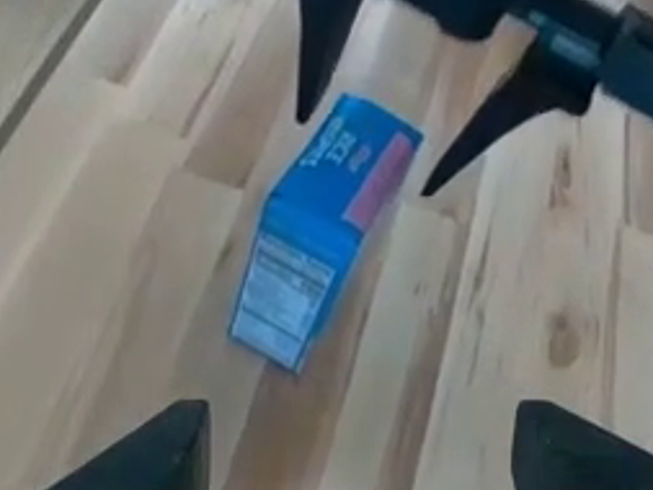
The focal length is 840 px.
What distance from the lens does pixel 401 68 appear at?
57.0 cm

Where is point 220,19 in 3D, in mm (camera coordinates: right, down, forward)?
(-71, -149, 561)

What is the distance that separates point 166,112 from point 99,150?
0.165ft

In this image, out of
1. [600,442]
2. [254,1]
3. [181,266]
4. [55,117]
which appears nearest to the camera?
[600,442]

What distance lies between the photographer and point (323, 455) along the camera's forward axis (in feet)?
1.33

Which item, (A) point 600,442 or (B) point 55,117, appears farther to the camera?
(B) point 55,117

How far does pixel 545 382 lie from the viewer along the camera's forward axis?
456 millimetres

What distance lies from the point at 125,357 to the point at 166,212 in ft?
0.30

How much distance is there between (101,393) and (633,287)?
316 millimetres

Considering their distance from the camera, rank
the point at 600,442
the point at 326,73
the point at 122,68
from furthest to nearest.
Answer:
the point at 122,68 → the point at 326,73 → the point at 600,442

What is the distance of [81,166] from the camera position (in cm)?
47.1

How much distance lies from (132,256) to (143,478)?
377 millimetres

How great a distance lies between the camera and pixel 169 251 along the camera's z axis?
451 millimetres

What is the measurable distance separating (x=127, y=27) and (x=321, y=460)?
1.002 feet

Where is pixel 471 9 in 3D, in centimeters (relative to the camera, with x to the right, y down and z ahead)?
(4.2, -6.9, 25.0)

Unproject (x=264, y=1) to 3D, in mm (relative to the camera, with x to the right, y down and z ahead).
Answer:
(-43, -166, 580)

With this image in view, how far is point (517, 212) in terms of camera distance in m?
0.52

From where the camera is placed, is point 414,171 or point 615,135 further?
point 615,135

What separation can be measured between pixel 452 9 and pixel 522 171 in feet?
1.00

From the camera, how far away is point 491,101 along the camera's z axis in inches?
12.42

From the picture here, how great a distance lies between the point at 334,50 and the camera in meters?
0.34

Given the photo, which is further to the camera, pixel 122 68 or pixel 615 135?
pixel 615 135

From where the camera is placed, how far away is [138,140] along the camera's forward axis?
1.605 ft
